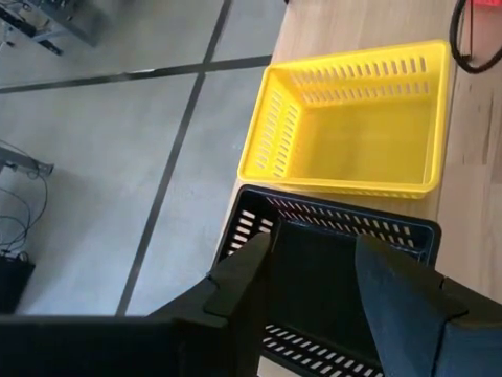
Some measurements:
The approach-axis offset between the TCP and the black basket located at (312, 261) is 6.0 inches.
In this image, the yellow basket located at (355, 132) sits on the gripper's right.
In the gripper's forward direction, the gap from the tips to the yellow basket located at (355, 132) measures 10.3 inches.
Aiming the end effector at the black basket located at (312, 261) requires, in the camera image, a move down.
